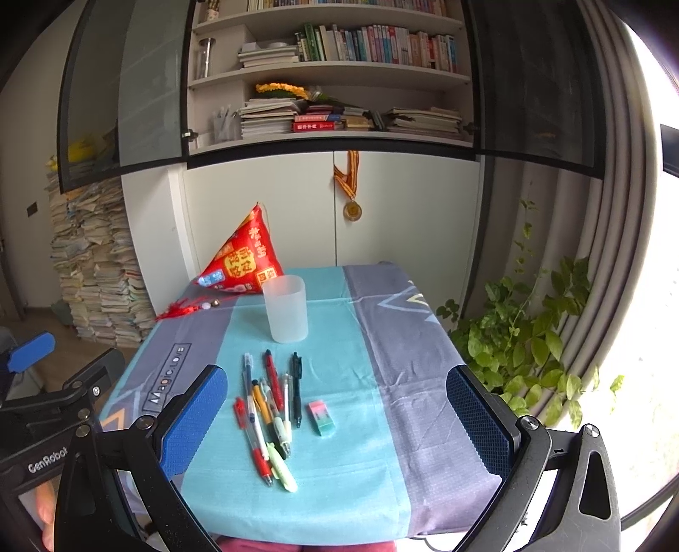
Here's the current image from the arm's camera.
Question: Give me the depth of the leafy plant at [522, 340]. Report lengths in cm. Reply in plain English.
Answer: The camera is separated from the leafy plant at [522, 340] by 54.3 cm.

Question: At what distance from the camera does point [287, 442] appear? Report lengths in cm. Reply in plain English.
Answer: The camera is separated from point [287, 442] by 25.4 cm.

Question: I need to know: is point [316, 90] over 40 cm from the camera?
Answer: yes

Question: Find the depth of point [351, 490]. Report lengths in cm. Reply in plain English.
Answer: In this image, the depth of point [351, 490] is roughly 21.6 cm.

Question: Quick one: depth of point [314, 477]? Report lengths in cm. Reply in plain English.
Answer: The distance between the lens and point [314, 477] is 23.0 cm.

